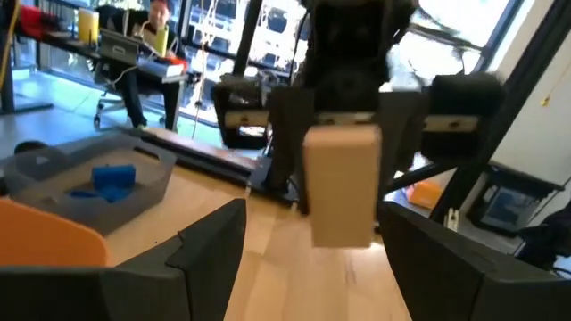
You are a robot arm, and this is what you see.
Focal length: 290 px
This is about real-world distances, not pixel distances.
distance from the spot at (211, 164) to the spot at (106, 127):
255 centimetres.
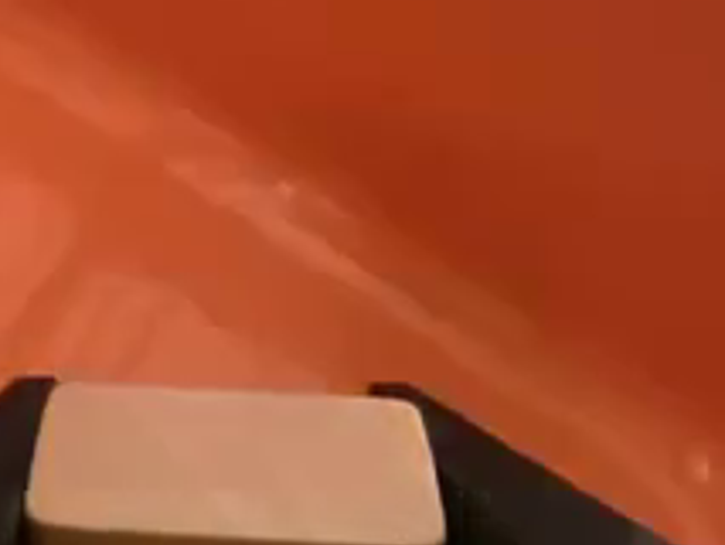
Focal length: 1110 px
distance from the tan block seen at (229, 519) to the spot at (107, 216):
13 centimetres.
